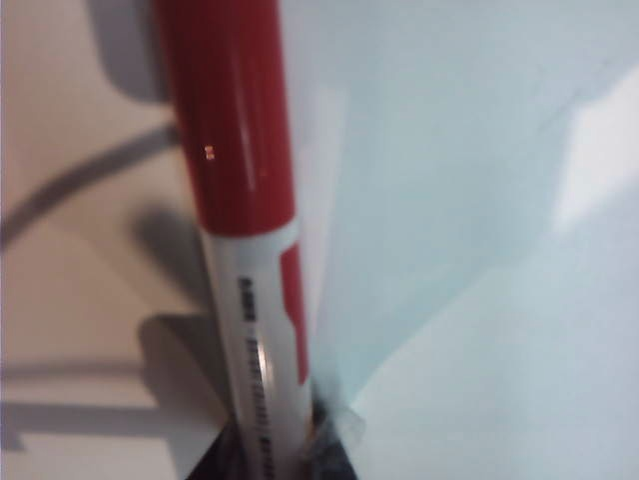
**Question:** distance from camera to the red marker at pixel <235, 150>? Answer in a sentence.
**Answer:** Along the camera's viewing axis, the red marker at pixel <235, 150> is 6.7 cm out.

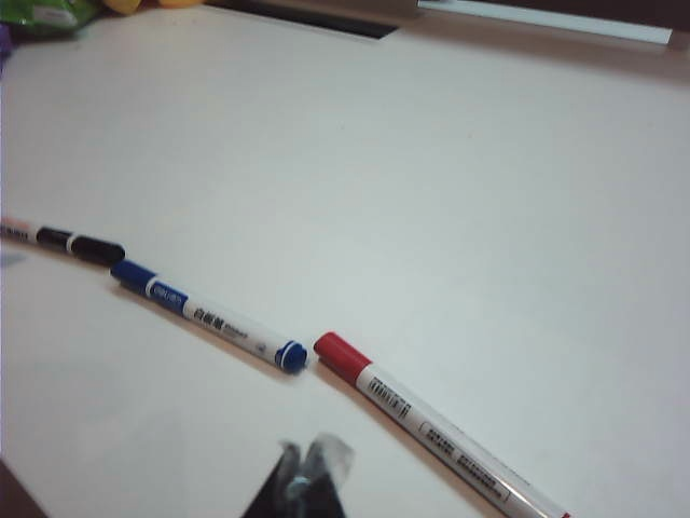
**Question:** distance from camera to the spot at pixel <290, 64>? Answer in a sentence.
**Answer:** Along the camera's viewing axis, the spot at pixel <290, 64> is 59.6 cm out.

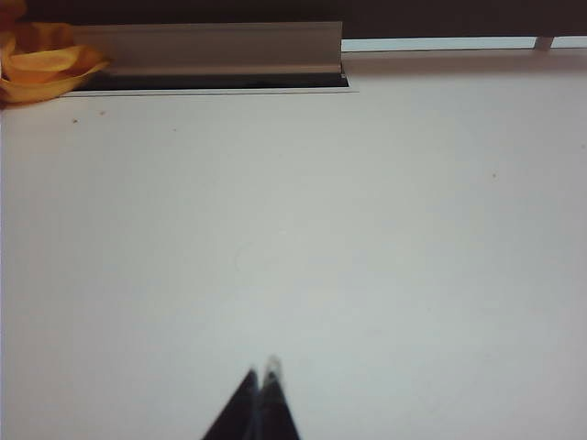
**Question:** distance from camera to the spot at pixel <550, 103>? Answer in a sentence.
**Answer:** Along the camera's viewing axis, the spot at pixel <550, 103> is 48.9 cm out.

